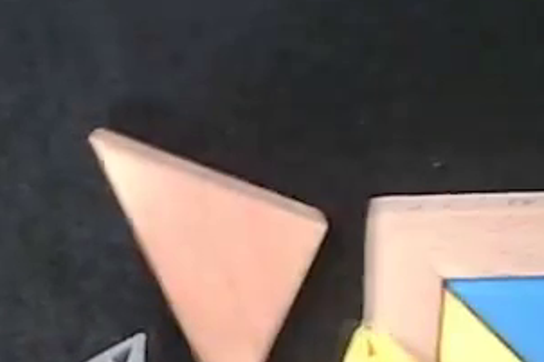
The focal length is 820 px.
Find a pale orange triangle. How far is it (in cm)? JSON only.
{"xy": [217, 256], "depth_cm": 12.1}
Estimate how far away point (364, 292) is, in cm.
12.5
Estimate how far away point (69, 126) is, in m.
0.12
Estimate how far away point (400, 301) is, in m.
0.12
